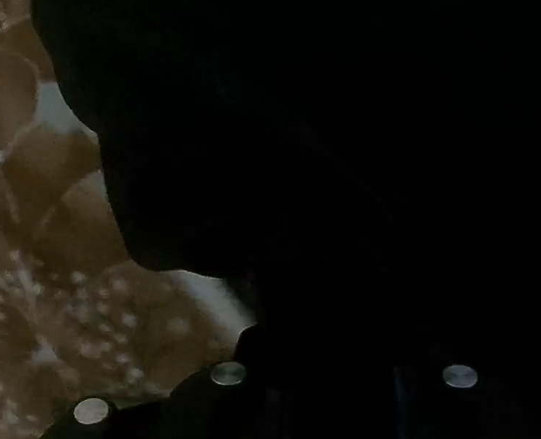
Question: At what distance from the camera does the spot at pixel (41, 98) appear?
Answer: 8.0 inches

Question: In three-dimensional space, how far apart are the spot at pixel (173, 308) and the spot at pixel (41, 98)?
Answer: 4.9 inches

Question: Compute the depth of the spot at pixel (70, 383) in camera coordinates.
Answer: 7.3 inches

Question: what depth is the spot at pixel (173, 308) at
Answer: 7.7 inches

Question: distance from camera to the spot at pixel (90, 254)?
Answer: 7.7 inches

Question: Need depth of the spot at pixel (1, 127) from the camera.
Answer: 7.8 inches

Question: depth of the spot at pixel (96, 231)
Answer: 7.8 inches

